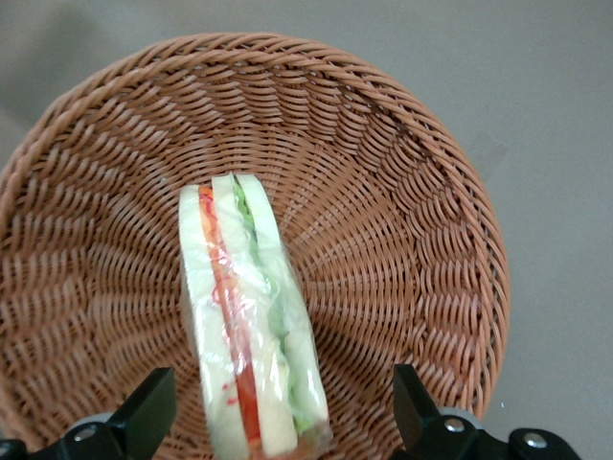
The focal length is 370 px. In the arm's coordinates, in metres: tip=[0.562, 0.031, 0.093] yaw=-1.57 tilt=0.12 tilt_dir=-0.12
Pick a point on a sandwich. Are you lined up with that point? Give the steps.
Sandwich: at (251, 331)
Spot straight below the gripper: (281, 354)
Gap right in the image ≈ -0.012 m
Gap up in the image ≈ 0.014 m
Image right, in the arm's axes = (cos(yaw), sin(yaw)) = (cos(-1.57), sin(-1.57)) = (0.001, -1.000)
Image up, in the arm's axes = (-sin(yaw), cos(yaw)) = (1.000, 0.001)
Move = gap right · image right + gap up · image up = -0.012 · (0.001, -1.000) + 0.014 · (1.000, 0.001) = (0.014, 0.012) m
Target = tip + move = (0.562, 0.031) + (0.014, 0.012) = (0.576, 0.043) m
Length of the move = √(0.014² + 0.012²) = 0.018 m
Lined up (within 0.02 m)? 0.018 < 0.02, so yes
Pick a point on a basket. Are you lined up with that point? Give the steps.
Basket: at (402, 202)
Spot straight below the gripper: (281, 354)
Gap right in the image ≈ 0.074 m
Gap up in the image ≈ 0.069 m
Image right, in the arm's axes = (cos(yaw), sin(yaw)) = (cos(-1.57), sin(-1.57)) = (0.001, -1.000)
Image up, in the arm's axes = (-sin(yaw), cos(yaw)) = (1.000, 0.001)
Move = gap right · image right + gap up · image up = 0.074 · (0.001, -1.000) + 0.069 · (1.000, 0.001) = (0.069, -0.074) m
Target = tip + move = (0.562, 0.031) + (0.069, -0.074) = (0.631, -0.043) m
Length of the move = √(0.069² + (-0.074)²) = 0.101 m
Lined up (within 0.02 m)? 0.101 ≥ 0.02, so no
